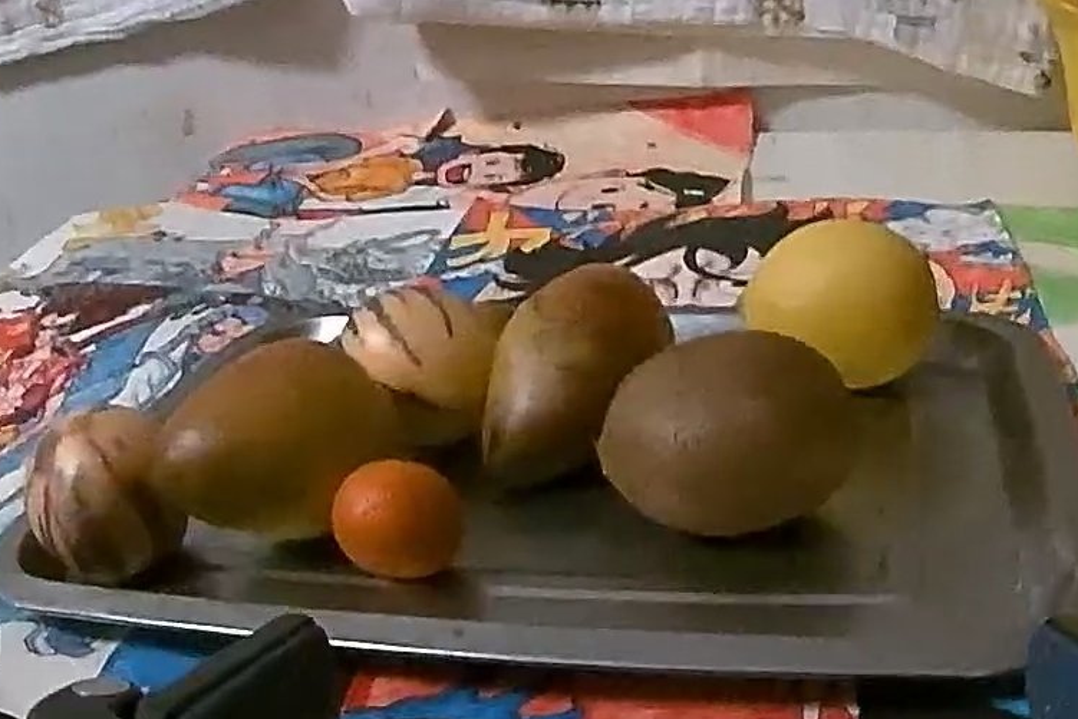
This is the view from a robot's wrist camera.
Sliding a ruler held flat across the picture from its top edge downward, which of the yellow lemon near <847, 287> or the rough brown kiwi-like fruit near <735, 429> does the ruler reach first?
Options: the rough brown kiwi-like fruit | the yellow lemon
the yellow lemon
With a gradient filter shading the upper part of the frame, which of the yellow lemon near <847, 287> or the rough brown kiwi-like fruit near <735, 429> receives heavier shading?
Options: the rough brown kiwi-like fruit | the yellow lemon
the yellow lemon
